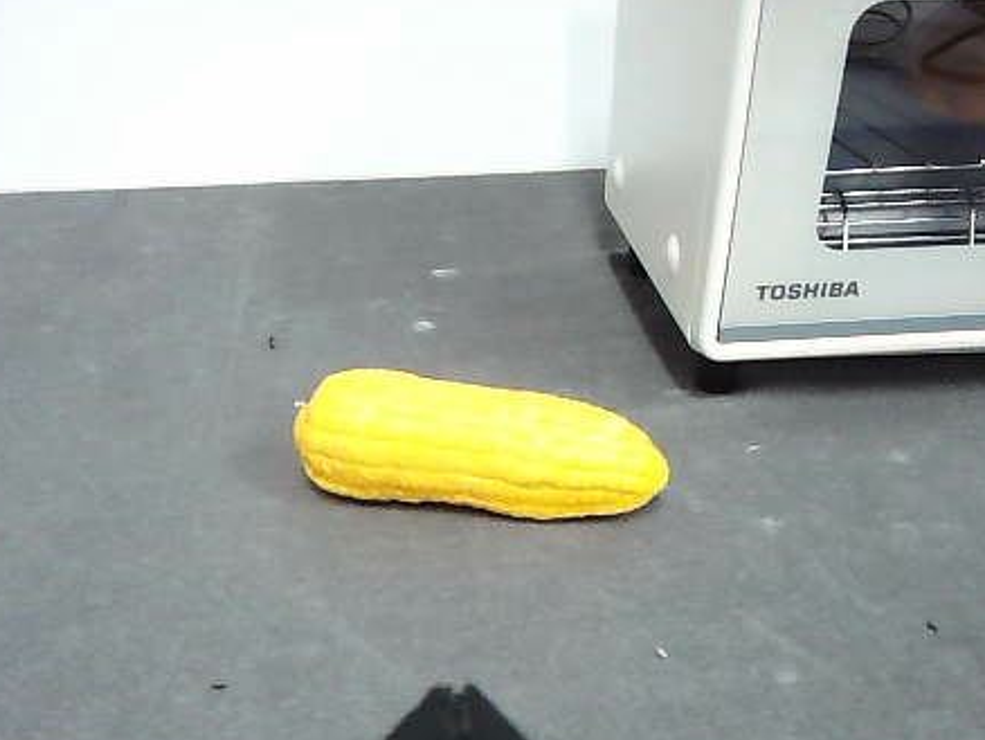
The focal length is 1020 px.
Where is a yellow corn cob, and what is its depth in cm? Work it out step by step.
Position in the image: (383, 435)
Opposite edges: (295, 425), (666, 468)
Size in the image = sqrt((666 - 295)^2 + (468 - 425)^2) = 373 px
Physical size: about 13.4 cm
Distance from the camera = focal length * physical size / size in the image = 1020 * 13.4 / 373 = 36.6 cm
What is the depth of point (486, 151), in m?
0.733
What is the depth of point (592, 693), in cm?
29.5
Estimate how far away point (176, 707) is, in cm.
29.4
